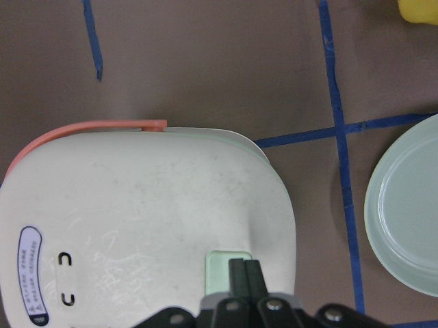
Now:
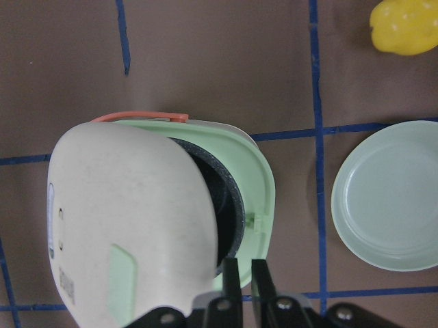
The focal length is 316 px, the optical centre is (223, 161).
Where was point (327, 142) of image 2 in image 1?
[352, 142]
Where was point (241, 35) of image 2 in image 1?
[235, 20]
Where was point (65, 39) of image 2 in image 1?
[24, 44]
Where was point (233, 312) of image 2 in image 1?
on the gripper
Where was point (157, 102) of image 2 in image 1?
[138, 110]
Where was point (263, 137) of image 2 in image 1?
[270, 142]
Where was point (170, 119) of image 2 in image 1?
[142, 129]
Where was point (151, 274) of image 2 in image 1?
out of view
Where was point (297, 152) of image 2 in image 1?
[315, 157]
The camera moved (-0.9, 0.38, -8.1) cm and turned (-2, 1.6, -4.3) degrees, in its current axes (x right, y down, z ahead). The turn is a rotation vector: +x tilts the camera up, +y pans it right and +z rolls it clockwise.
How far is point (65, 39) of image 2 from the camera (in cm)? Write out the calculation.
In image 1: (24, 44)
Lens distortion: small
Without the rotation = (24, 44) rotated by (2, -1.6, 4.3) degrees = (19, 14)
Disparity in x = 19 - 65 = -46 px
Pixels from centre = 19 - 223 = -204 px
Depth = (focal length * move right - pixels from centre * move ahead) / disparity = (316 * (-0.9) - (-204) * (-8.1)) / (-46) = (-284.4 - 1652.4) / (-46) = -1936.8 / (-46) = 42.1 cm
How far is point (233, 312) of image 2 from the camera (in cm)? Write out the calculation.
In image 1: it moves with the camera, so can't triangulate
Depth: about 10.9 cm
